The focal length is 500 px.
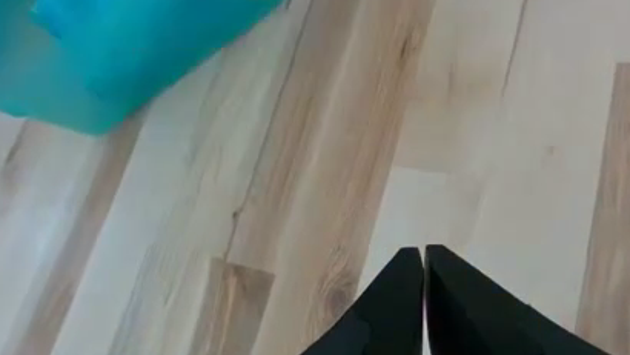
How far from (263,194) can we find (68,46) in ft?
0.484

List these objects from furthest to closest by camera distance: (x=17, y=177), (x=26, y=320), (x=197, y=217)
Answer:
(x=17, y=177)
(x=26, y=320)
(x=197, y=217)

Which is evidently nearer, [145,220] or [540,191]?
[540,191]

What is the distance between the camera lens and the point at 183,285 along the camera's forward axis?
263 mm

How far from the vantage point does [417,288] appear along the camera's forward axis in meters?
0.081

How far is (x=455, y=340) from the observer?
0.075 m

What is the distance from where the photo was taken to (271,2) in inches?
11.80

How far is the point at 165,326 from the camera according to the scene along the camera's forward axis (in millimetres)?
260

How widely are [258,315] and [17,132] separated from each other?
27.2 centimetres

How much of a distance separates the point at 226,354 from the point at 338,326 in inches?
7.18

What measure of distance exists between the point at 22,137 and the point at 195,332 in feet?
0.773

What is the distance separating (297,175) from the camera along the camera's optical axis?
0.251 metres

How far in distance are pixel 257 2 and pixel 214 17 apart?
26 mm

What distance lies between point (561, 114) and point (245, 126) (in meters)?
0.164

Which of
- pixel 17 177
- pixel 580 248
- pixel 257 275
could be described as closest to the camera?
pixel 580 248

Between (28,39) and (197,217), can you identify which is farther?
(28,39)

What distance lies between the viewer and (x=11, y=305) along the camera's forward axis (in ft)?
1.071

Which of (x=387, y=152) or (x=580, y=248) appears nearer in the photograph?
(x=580, y=248)

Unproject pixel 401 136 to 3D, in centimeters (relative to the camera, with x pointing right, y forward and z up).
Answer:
(4.1, 22.9, 1.9)

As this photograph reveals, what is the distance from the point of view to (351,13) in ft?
0.891

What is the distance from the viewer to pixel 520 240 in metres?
0.185

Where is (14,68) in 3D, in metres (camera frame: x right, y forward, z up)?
(-0.171, 0.306, 0.063)

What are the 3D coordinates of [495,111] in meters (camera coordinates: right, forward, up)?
(0.079, 0.209, 0.029)
